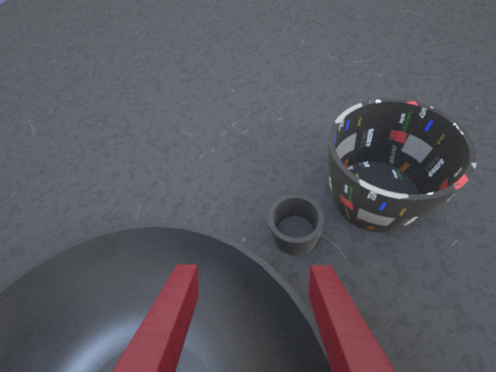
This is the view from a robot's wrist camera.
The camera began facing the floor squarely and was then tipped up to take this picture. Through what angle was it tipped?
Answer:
35°
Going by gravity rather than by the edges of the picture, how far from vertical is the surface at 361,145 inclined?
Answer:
12°
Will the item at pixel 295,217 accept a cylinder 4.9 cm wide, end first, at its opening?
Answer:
no
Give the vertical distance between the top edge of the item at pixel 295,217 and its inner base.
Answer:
2.1 cm
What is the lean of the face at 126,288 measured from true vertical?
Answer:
53°
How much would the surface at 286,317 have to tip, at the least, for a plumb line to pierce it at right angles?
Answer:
56°
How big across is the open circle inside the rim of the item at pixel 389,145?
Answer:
6.6 cm
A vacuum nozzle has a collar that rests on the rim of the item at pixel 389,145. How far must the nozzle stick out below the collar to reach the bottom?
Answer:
4.8 cm
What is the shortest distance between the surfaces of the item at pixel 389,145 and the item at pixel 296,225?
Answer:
1.2 cm
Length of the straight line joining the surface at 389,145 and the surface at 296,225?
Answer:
8.4 cm
